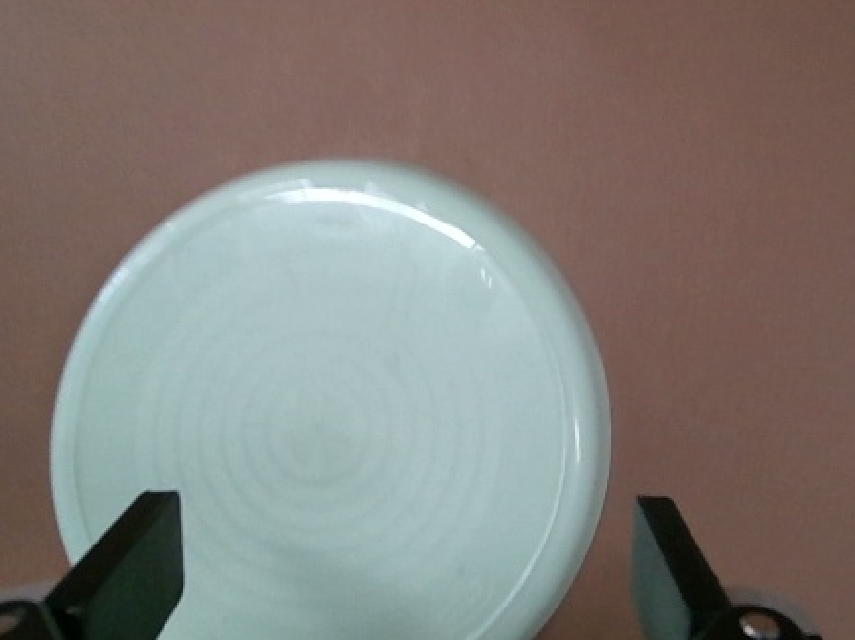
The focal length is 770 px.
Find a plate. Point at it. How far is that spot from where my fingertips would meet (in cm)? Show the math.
Where the fingertips would meet: pixel (409, 511), depth ≈ 16.4 cm
Plate: pixel (335, 353), depth ≈ 24.4 cm
Ahead = object depth − fingertip depth = 24.4 − 16.4 = 8.0 cm
Right of the fingertips ≈ -2.8 cm
Down from the fingertips ≈ -2.1 cm
Distance = √(ahead² + right² + down²) = √(8.0² + (-2.8)² + (-2.1)²) = 8.7 cm
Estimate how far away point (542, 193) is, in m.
0.27
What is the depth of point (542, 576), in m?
0.23
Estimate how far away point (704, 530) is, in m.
0.24
